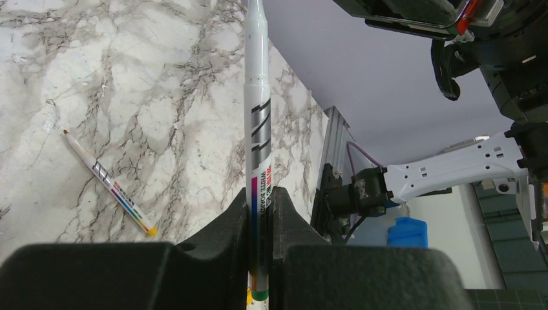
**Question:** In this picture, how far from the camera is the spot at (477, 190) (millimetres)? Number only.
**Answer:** 2343

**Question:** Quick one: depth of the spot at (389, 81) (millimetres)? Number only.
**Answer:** 702

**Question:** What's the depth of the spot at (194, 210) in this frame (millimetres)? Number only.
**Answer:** 352

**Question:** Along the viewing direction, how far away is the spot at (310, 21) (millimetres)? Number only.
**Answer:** 636

